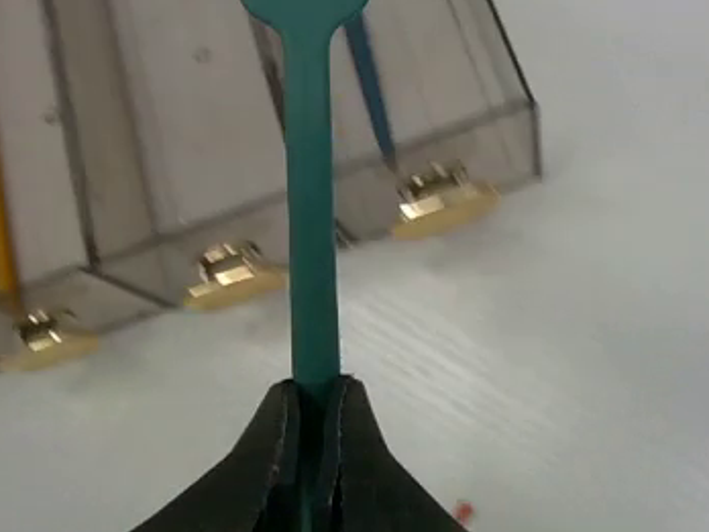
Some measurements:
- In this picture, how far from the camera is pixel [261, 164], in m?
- Around 0.340 metres.
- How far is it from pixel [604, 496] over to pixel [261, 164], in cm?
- Roughly 18.7 centimetres in a straight line.
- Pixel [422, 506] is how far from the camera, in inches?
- Depth: 3.4 inches.
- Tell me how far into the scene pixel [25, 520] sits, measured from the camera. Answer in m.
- 0.326 metres, roughly.
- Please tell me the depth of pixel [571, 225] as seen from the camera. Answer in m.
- It's roughly 0.302 metres from the lens.
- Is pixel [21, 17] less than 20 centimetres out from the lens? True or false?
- False.
